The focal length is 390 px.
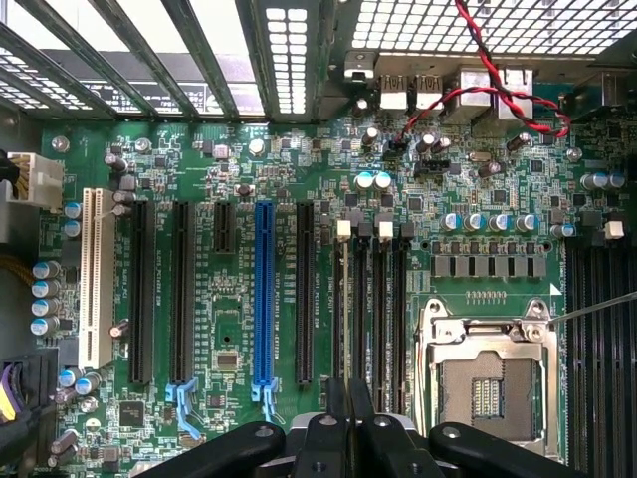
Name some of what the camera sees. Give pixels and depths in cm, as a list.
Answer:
- socket (496,374): 20.3 cm

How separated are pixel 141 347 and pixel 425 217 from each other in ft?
0.522

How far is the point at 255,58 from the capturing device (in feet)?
0.455

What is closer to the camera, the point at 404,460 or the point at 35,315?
the point at 404,460

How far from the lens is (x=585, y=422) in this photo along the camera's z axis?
0.204 metres

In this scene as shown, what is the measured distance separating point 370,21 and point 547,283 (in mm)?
159

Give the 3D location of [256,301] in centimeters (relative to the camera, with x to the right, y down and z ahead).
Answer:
(-3.1, 2.9, 19.5)

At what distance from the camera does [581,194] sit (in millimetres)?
211

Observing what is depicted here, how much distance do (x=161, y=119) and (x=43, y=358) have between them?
132 millimetres

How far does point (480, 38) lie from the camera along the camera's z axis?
9.8 centimetres

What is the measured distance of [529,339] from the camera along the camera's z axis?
0.203m

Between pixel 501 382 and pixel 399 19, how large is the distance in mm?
180

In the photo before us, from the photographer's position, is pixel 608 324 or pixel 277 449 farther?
pixel 608 324

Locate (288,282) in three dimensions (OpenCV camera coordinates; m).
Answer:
(-0.015, 0.020, 0.203)

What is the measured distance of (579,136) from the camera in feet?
0.696

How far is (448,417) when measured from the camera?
20.1cm

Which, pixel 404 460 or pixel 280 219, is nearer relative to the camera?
pixel 404 460

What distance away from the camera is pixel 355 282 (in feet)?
0.667
